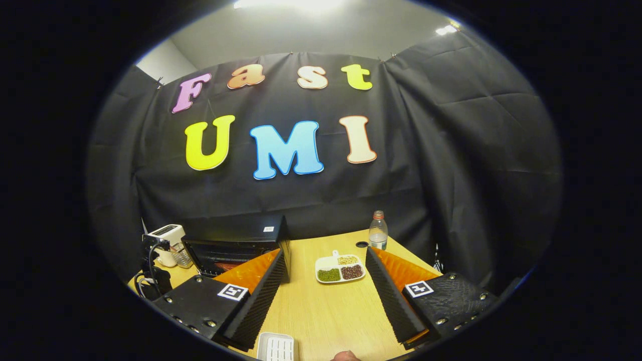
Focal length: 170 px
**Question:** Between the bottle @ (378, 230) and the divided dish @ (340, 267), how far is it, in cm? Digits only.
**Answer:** 18.1

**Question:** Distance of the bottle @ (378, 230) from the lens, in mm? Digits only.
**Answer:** 417

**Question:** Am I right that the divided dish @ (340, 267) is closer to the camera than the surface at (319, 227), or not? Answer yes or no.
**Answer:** yes

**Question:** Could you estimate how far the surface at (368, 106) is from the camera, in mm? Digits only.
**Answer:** 778

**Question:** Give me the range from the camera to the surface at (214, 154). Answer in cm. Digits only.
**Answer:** 66.3

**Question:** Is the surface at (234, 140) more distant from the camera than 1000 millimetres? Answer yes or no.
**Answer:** no

